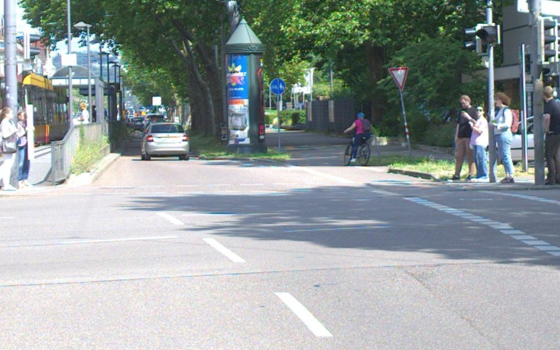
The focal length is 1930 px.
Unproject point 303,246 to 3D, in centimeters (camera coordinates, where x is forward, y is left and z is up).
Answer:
(2142, -26, -79)

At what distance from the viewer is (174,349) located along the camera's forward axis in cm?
1304

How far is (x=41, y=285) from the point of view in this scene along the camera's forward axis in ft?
57.5

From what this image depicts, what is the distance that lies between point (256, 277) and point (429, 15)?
6170cm

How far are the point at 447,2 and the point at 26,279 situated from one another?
5967cm

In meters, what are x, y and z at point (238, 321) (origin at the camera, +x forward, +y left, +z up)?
(14.58, 0.32, -1.10)

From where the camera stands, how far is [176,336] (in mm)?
13746

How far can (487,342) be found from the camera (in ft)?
44.1

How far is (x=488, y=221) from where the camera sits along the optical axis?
25266 mm

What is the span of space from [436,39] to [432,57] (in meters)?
8.55

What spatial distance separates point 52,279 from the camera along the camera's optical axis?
59.3ft

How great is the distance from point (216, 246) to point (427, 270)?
3344mm

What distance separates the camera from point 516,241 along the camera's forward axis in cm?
2225

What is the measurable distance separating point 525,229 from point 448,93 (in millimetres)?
45021

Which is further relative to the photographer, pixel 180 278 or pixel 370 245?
pixel 370 245

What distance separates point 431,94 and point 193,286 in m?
52.6

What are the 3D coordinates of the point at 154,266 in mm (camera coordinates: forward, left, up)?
(19327, 1253, -908)

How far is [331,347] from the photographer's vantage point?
13.2 metres

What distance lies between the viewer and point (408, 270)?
1858 centimetres
